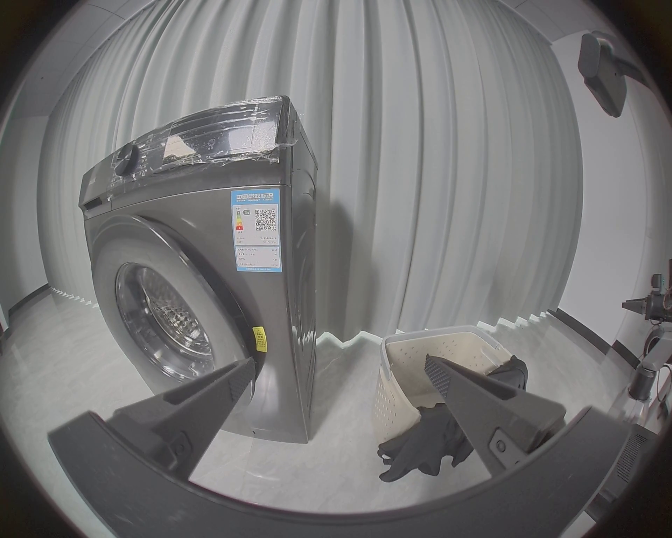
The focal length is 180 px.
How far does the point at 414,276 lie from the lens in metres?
0.888

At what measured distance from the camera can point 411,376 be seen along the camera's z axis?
56.0 cm

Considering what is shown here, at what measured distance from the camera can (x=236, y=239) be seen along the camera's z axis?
0.741 feet

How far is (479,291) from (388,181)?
818 millimetres

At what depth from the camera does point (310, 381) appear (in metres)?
0.530

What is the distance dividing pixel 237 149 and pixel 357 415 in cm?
81.0

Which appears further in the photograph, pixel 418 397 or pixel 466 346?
pixel 418 397

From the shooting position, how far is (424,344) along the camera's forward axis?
51.9 cm

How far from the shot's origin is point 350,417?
0.548m

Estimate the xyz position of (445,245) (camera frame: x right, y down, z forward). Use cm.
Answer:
(54.0, -11.3, 80.8)

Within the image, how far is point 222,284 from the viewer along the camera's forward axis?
0.802ft

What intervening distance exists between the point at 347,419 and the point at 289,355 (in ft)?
1.583

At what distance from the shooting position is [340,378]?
0.723m

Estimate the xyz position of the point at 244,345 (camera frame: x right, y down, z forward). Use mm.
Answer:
(-135, 115, 241)

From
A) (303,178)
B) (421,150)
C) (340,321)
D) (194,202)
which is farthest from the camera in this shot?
(340,321)

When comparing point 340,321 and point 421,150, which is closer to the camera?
point 421,150

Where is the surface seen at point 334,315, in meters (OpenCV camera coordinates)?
(-0.008, 0.244, 0.922)

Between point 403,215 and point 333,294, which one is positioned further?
point 333,294

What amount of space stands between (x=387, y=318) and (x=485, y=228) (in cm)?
73.6

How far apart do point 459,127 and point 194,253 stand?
1138 millimetres

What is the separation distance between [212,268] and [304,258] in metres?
0.185

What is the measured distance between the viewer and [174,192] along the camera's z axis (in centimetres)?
19.8

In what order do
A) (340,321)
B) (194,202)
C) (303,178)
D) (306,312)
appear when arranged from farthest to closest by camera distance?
(340,321) → (306,312) → (303,178) → (194,202)
